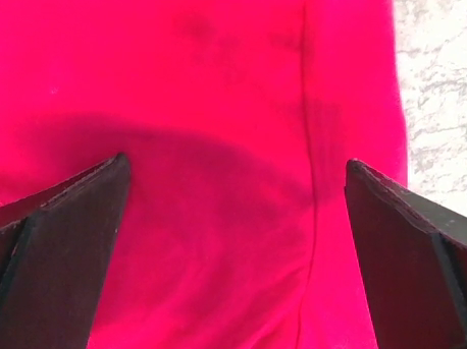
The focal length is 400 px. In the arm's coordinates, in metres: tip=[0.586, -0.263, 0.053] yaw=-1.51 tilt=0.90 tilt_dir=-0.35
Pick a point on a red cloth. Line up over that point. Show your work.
Red cloth: pixel (204, 36)
Where the gripper would land: (211, 156)
Gap right in the image ≈ -0.004 m
Gap up in the image ≈ 0.051 m
Image right, in the arm's axes = (cos(yaw), sin(yaw)) = (cos(-1.51), sin(-1.51)) = (0.061, -0.998)
Image up, in the arm's axes = (-sin(yaw), cos(yaw)) = (0.998, 0.061)
Move = gap right * image right + gap up * image up = -0.004 * (0.061, -0.998) + 0.051 * (0.998, 0.061) = (0.051, 0.007) m
New position = tip + move = (0.586, -0.263) + (0.051, 0.007) = (0.637, -0.256) m
Distance to move = sqrt(0.051^2 + 0.007^2) = 0.051 m
Already lined up (within 0.02 m)? 0.051 >= 0.02, so no
